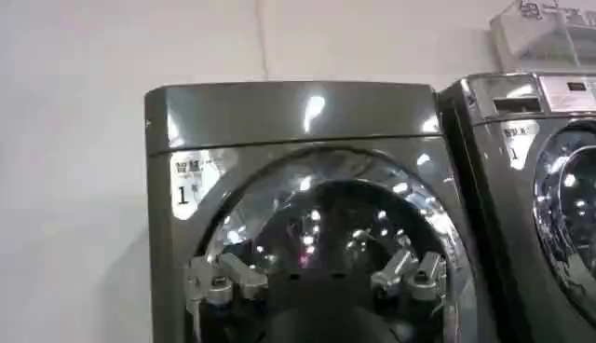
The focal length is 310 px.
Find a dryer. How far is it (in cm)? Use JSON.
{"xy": [265, 237], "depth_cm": 51.8}
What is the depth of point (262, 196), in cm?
53.4
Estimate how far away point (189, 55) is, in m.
1.32
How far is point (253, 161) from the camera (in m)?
0.55
